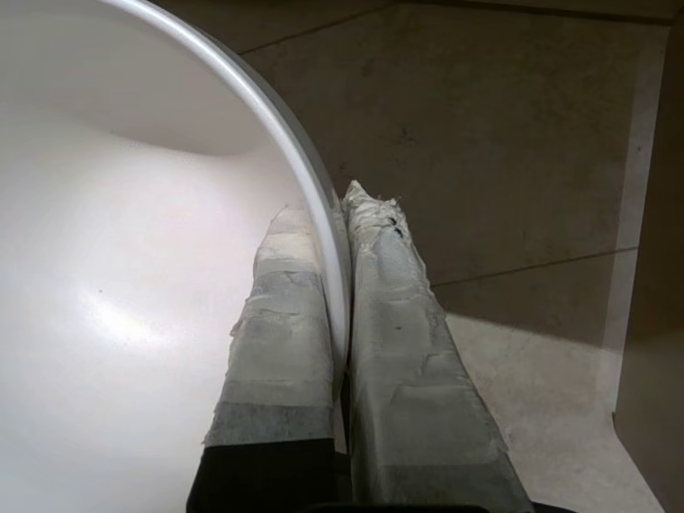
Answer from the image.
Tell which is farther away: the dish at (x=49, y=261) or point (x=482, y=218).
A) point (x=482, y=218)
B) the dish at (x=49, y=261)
A)
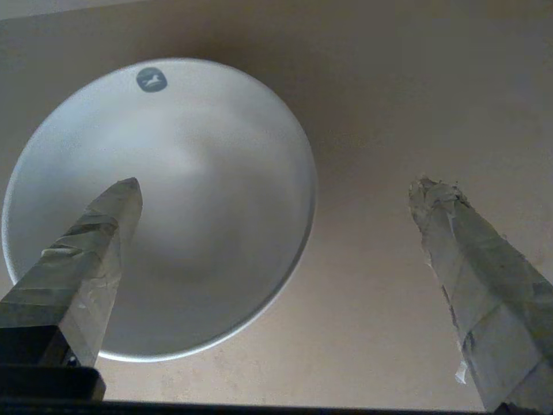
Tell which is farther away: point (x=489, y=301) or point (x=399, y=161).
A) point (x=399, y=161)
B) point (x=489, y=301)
A)
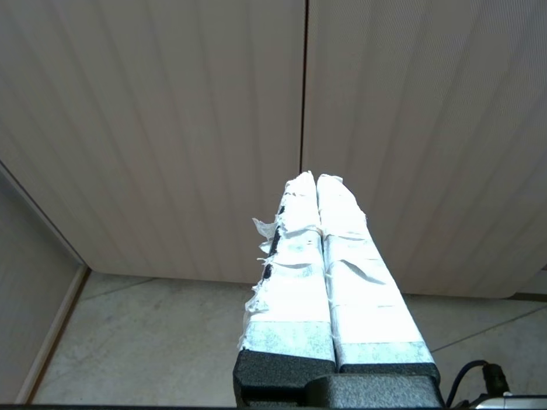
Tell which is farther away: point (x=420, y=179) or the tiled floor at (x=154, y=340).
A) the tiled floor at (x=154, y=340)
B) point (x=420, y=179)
A)
